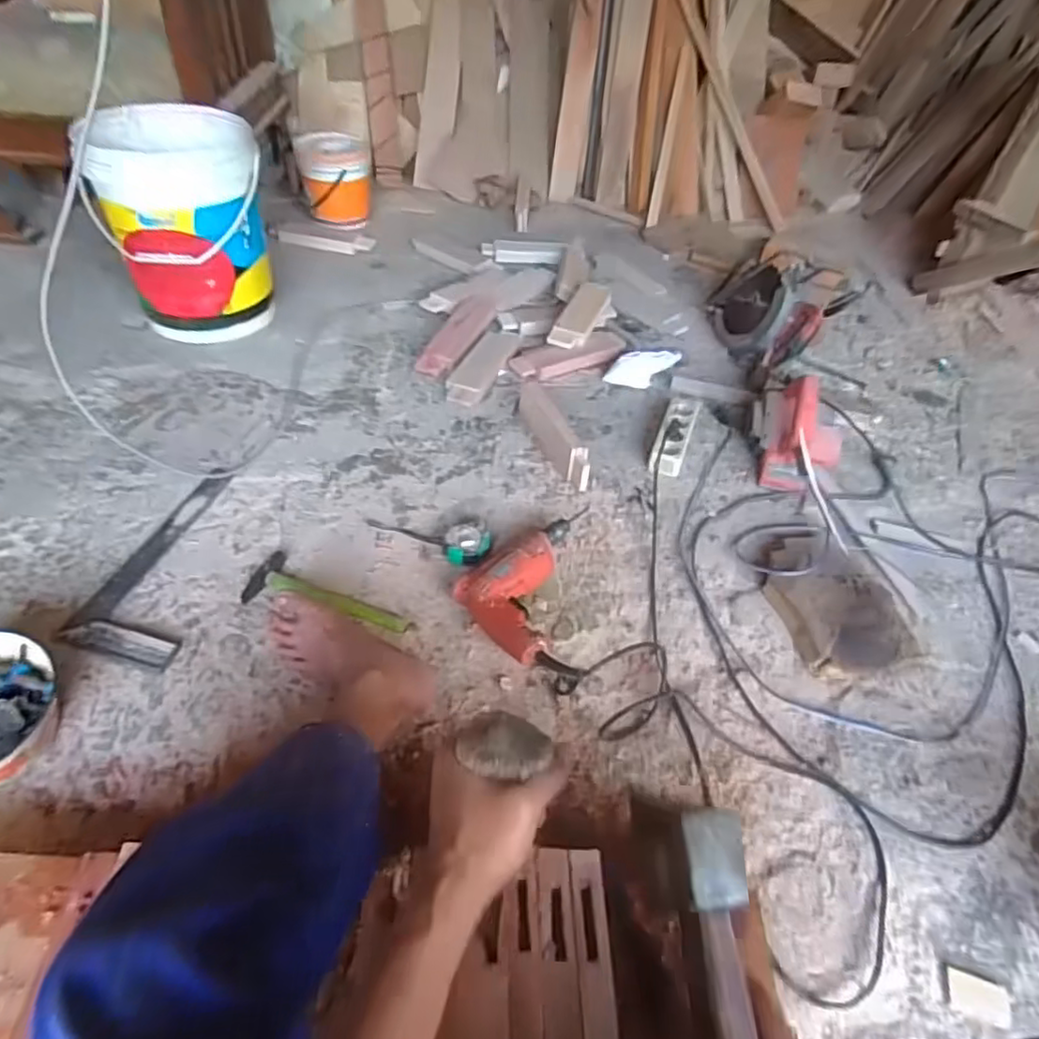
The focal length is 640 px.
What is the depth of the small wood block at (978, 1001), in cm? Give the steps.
Edge pixels: (945, 966), (1010, 1026)
Physical span ≈ 8.8 cm
Span in the image = √((1010 - 945)² + (1026 - 966)²) = 88 px
Distance from the camera = focal length × physical span / span in the image = 640 × 8.8 / 88 = 64.0 cm
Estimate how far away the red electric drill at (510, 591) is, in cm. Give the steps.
Edge pixels: (562, 519), (563, 677)
Physical span ≈ 22.6 cm
Span in the image = √((563 - 562)² + (677 - 519)²) = 158 px
Distance from the camera = focal length × physical span / span in the image = 640 × 22.6 / 158 = 91.5 cm
